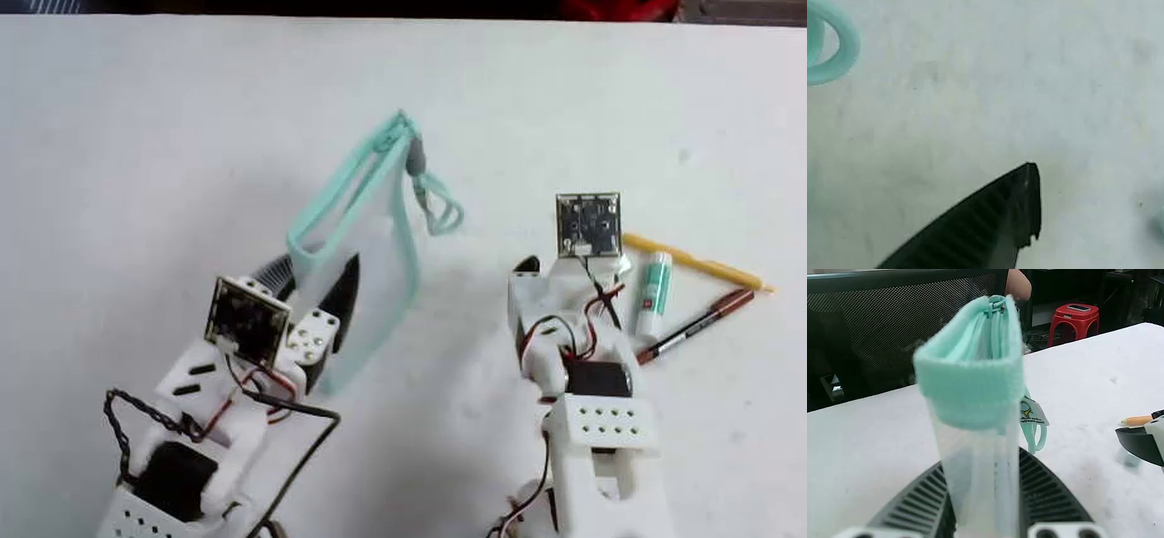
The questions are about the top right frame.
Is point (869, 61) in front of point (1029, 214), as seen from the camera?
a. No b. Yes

a.

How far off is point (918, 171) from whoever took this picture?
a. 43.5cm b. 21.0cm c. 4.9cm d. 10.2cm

b.

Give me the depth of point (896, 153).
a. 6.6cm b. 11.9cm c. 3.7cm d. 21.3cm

d.

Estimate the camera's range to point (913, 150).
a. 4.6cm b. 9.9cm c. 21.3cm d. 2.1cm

c.

